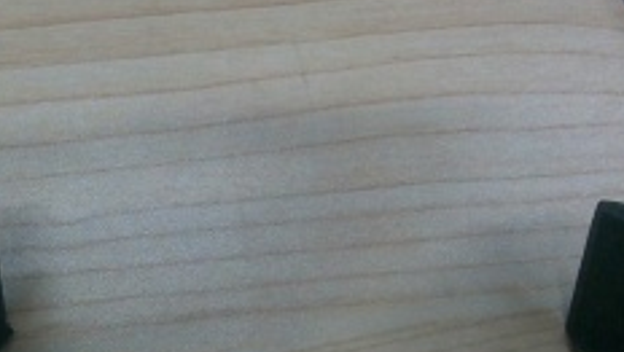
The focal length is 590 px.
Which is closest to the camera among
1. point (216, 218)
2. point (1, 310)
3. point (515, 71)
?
point (1, 310)

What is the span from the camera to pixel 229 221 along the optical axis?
102 mm

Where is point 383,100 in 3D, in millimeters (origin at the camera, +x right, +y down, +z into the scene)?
(13, -15, 118)

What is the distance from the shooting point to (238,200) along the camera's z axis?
0.341 ft

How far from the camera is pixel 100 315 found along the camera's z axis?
0.092 m

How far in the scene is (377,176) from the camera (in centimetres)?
11.0

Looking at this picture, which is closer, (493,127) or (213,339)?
(213,339)

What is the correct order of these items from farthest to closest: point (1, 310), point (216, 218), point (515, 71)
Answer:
point (515, 71), point (216, 218), point (1, 310)

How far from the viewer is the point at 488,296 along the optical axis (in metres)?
0.102

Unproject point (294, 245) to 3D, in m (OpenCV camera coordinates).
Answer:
(-0.003, 0.012, 0.102)

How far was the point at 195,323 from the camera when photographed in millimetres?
93

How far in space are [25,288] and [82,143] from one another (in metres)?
0.029

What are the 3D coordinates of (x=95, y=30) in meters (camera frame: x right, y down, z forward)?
(-0.045, -0.030, 0.117)

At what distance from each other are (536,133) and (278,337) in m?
0.064

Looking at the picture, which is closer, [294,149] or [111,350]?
[111,350]

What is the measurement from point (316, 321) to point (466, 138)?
0.046 metres

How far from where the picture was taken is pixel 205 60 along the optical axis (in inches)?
4.61

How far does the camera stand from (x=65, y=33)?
4.58 inches

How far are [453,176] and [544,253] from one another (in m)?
0.020

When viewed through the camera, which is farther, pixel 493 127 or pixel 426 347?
pixel 493 127

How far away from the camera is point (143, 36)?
118 millimetres

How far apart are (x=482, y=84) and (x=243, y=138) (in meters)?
0.049

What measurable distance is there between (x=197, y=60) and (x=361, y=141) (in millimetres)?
37
